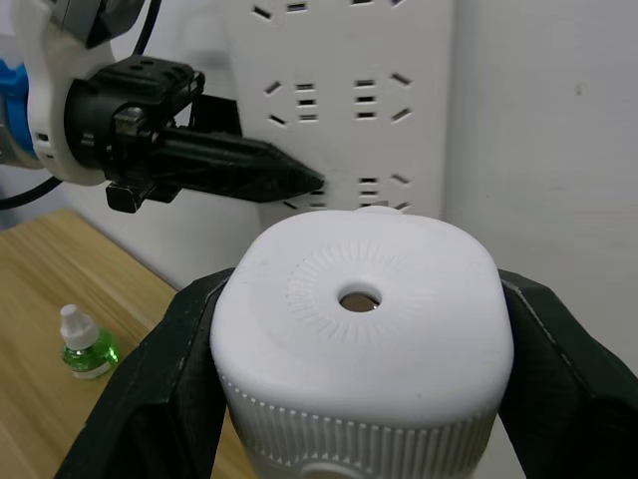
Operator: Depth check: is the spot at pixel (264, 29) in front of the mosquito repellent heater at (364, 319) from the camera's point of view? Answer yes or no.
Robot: No.
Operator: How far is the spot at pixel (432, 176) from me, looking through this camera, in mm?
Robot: 173 mm.
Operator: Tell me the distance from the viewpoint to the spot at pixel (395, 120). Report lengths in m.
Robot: 0.161 m.
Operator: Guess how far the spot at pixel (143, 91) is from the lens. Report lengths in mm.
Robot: 165 mm.
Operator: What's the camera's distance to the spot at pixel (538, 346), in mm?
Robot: 67 mm.
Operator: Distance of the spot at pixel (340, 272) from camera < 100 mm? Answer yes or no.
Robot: Yes.
